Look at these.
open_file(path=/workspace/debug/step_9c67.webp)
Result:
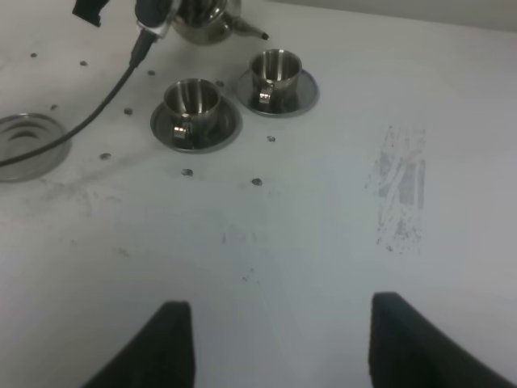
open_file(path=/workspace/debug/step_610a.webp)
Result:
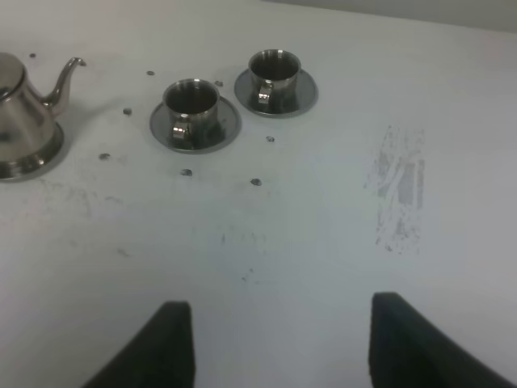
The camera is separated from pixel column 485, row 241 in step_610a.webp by 42.8 centimetres.
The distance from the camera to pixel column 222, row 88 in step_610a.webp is 57.0 centimetres.
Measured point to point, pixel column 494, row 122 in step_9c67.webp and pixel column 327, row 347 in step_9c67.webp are 32.6 centimetres apart.
